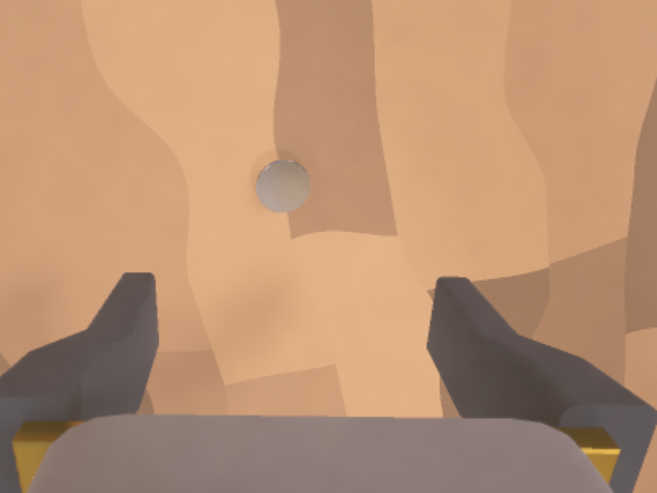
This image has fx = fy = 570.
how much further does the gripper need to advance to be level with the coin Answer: 5.4 cm
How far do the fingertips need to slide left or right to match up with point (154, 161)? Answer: left by 4.3 cm
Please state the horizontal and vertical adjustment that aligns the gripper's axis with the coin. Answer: left by 0.1 cm and up by 1.8 cm
